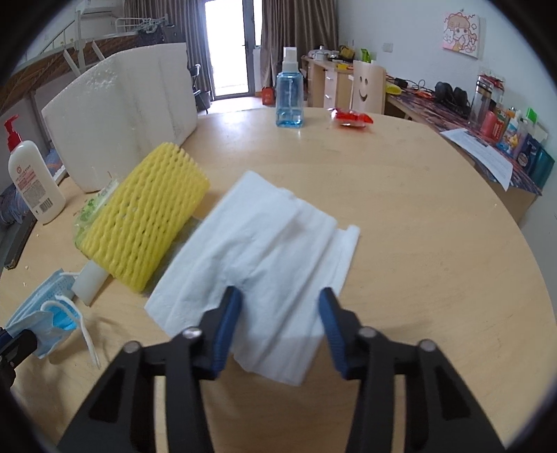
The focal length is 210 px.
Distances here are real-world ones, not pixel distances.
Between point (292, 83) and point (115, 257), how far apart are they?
29.4 cm

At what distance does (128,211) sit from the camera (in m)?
0.111

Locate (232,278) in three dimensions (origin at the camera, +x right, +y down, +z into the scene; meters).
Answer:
(-0.026, 0.023, 0.115)

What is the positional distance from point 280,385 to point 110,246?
128mm

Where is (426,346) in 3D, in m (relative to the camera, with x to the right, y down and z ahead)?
(0.059, 0.043, 0.061)

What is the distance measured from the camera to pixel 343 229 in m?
0.165

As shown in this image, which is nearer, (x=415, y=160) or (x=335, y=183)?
(x=335, y=183)

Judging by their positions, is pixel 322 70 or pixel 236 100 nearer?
pixel 322 70

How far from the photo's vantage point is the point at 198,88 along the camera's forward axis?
2447mm

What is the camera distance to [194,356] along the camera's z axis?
65 millimetres

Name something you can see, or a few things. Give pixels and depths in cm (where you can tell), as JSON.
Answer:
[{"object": "red packet", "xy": [352, 118], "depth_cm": 28.1}, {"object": "blue spray bottle", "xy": [289, 101], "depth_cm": 26.5}, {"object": "white folded tissue", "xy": [272, 251], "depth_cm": 12.3}, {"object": "yellow foam net", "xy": [146, 216]}]

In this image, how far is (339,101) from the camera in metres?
1.254

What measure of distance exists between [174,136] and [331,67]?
152.4cm

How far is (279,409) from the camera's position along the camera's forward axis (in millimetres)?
87

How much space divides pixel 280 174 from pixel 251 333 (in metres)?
0.158

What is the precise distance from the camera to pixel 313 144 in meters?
0.259

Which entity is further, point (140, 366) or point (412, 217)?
point (412, 217)

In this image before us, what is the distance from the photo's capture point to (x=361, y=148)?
0.256m
